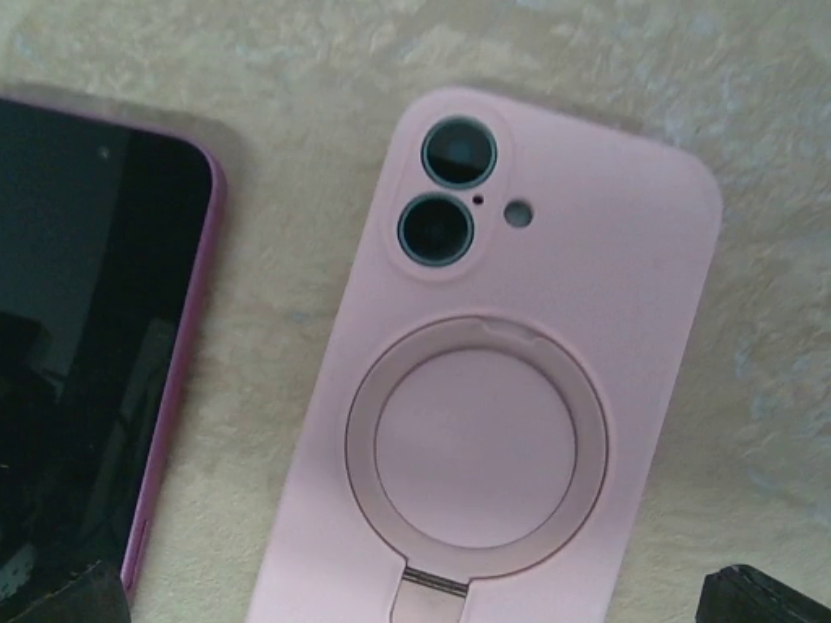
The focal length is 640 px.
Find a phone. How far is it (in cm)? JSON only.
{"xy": [460, 156], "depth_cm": 13.8}
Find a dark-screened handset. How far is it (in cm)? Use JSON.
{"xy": [34, 351], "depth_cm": 14.4}
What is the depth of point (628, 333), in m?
0.137
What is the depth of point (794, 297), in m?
0.148
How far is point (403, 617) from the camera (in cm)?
13.6
